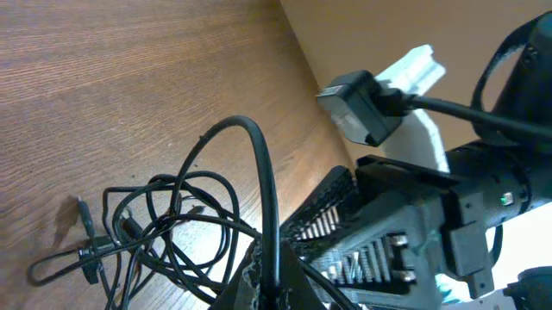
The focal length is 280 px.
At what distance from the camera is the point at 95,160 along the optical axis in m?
0.30

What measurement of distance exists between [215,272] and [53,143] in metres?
0.25

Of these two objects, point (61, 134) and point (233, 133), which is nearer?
point (61, 134)

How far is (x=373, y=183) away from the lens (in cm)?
17.2

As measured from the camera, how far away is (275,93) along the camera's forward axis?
67.2 cm

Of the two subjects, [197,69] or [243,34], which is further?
[243,34]

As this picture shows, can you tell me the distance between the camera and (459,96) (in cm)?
81.2

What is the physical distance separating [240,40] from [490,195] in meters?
0.56

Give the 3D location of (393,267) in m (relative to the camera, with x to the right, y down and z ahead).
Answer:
(0.061, 0.058, 0.145)

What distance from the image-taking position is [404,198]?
0.14 metres

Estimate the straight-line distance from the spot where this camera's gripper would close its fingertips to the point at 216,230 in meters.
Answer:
0.33

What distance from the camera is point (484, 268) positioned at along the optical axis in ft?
0.46

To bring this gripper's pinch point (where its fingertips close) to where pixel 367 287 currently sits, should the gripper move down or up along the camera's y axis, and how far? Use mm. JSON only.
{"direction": "down", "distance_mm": 35}

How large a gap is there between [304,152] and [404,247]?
573 millimetres

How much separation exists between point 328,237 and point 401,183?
4.9cm

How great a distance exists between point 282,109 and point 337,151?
1.022 ft

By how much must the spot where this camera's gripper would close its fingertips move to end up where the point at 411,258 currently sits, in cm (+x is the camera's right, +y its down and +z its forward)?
(6.9, 1.8, 4.4)

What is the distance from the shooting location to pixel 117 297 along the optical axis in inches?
10.93

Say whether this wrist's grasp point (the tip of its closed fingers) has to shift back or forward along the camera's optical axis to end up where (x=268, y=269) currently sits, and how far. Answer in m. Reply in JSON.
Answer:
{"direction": "back", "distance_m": 0.025}

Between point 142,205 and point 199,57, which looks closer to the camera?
point 142,205

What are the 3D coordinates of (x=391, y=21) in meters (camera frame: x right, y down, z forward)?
(0.330, -0.386, 0.802)

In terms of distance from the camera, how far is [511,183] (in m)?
0.17

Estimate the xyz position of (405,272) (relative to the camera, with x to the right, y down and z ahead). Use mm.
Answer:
(66, 60, 142)

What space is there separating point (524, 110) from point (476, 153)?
3.5 cm

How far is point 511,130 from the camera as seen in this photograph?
6.02 inches

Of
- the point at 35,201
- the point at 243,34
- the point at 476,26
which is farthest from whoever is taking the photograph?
the point at 476,26

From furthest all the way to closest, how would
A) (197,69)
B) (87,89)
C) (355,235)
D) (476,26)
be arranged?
(476,26)
(197,69)
(87,89)
(355,235)
